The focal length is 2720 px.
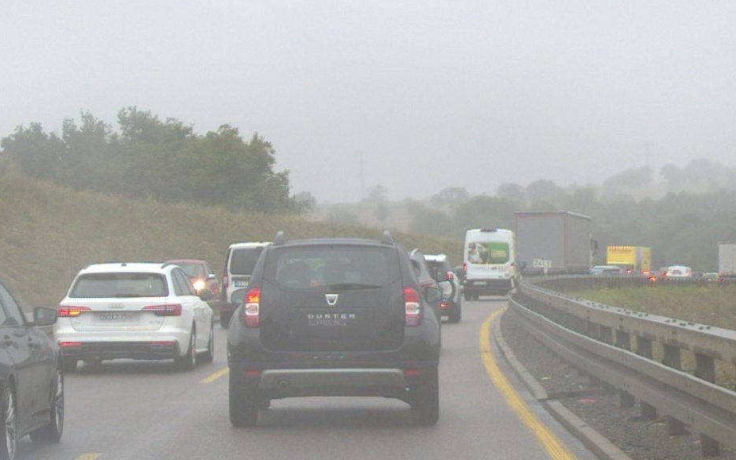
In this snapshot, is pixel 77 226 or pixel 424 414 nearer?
pixel 77 226

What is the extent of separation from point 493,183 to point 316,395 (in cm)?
239

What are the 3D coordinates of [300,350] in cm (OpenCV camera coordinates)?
(-56, 99, 2241)

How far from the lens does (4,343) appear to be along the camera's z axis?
1673cm

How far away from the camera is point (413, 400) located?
22504 millimetres

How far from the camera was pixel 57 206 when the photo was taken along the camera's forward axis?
55.4ft

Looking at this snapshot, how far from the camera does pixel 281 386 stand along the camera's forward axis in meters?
22.4

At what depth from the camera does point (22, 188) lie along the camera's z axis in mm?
16756

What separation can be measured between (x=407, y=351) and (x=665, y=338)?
2.13m

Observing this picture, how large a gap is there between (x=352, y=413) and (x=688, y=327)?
3.76 metres

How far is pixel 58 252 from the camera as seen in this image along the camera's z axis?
16898 millimetres

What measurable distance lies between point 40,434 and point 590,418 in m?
6.91

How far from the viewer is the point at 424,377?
874 inches

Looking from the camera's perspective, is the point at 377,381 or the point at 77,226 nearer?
the point at 77,226

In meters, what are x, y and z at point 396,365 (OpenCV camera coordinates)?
(0.23, 1.10, 22.23)

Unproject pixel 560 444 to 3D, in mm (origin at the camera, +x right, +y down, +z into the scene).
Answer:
(1465, 1621, 20704)

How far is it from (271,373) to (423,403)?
127 cm

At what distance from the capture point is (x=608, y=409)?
2360 centimetres

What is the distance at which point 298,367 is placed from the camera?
878 inches

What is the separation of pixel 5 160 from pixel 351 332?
591 centimetres
